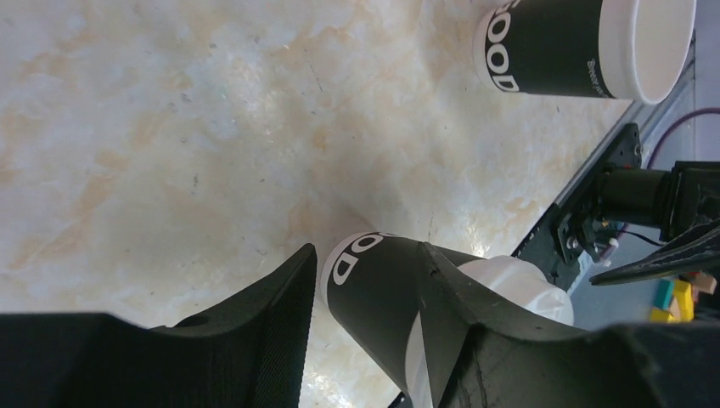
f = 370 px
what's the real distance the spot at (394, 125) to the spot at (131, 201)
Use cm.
About 15.7cm.

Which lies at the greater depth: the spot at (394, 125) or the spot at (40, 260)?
The spot at (394, 125) lies farther out.

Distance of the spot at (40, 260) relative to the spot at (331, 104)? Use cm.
It comes to 15.5cm.

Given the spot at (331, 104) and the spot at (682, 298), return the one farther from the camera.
The spot at (682, 298) lies farther out.

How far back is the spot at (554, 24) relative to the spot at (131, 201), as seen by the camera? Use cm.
Around 5.2cm, I think.

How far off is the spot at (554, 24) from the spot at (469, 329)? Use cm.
It comes to 21.7cm.

